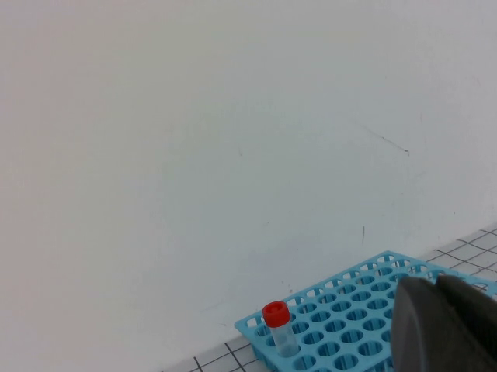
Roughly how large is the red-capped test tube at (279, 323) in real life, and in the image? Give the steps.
True size ~ 6.3 cm
Edges: (272, 302), (290, 355)
Size in the image = sqrt((290 - 272)**2 + (355 - 302)**2) = 56 px
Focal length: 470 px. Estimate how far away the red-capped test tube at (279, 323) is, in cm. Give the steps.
Depth = focal length * true size / size in the image = 470 * 6.3 / 56 = 52.9 cm
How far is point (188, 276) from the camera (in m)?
0.660
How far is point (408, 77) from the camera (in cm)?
75.3
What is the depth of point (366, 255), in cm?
78.0
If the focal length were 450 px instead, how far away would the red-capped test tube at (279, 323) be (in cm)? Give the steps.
Depth = focal length * true size / size in the image = 450 * 6.3 / 56 = 50.6 cm
